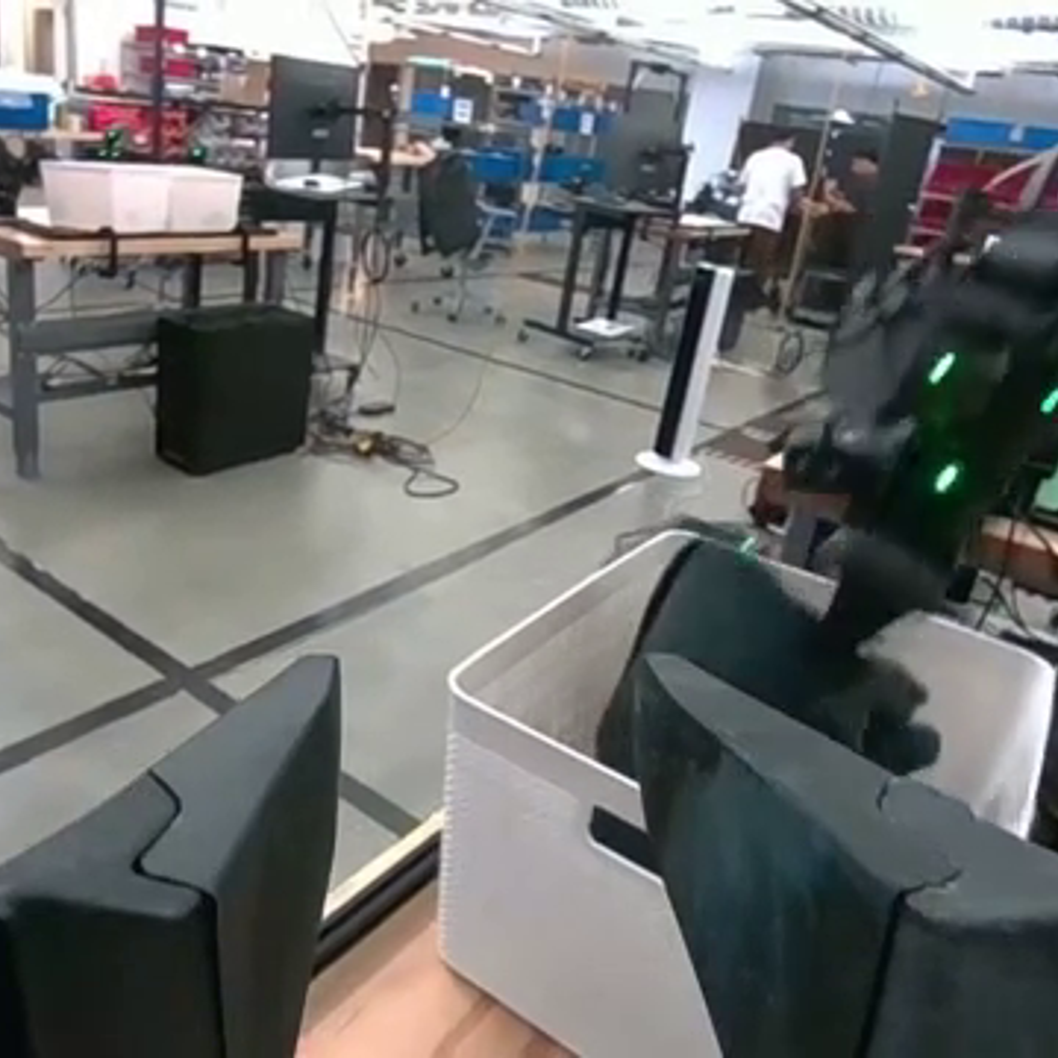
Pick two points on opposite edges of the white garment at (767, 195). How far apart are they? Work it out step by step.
True size ≈ 44.0 cm
Opposite edges: (758, 224), (783, 149)
Apparent size = sqrt((783 - 758)^2 + (224 - 149)^2) = 79 px
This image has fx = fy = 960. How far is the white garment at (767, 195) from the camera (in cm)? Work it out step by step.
Depth = focal length * true size / apparent size = 960 * 44.0 / 79 = 534.7 cm
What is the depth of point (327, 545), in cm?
333.0
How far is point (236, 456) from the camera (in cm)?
387.3
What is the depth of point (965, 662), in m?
0.709
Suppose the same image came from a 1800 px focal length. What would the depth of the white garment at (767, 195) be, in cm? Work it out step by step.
Depth = focal length * true size / apparent size = 1800 * 44.0 / 79 = 1002.5 cm
